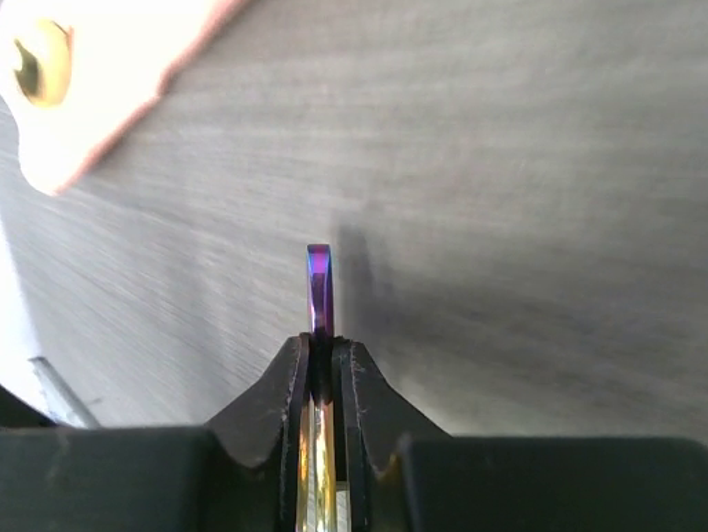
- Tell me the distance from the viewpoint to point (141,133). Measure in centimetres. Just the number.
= 22.6
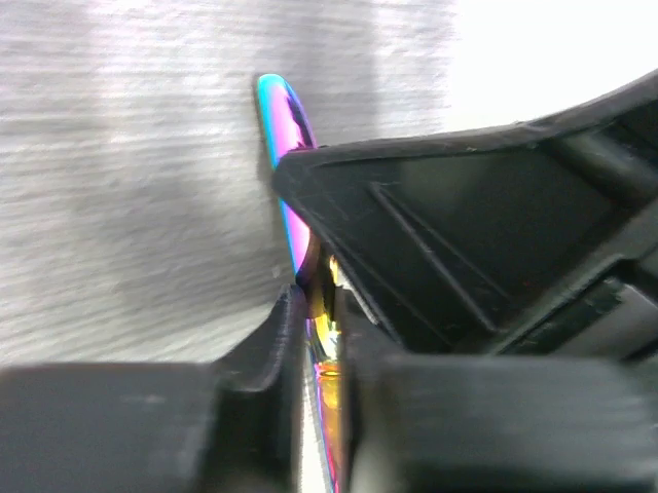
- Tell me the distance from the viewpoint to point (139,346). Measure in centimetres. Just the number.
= 12.4
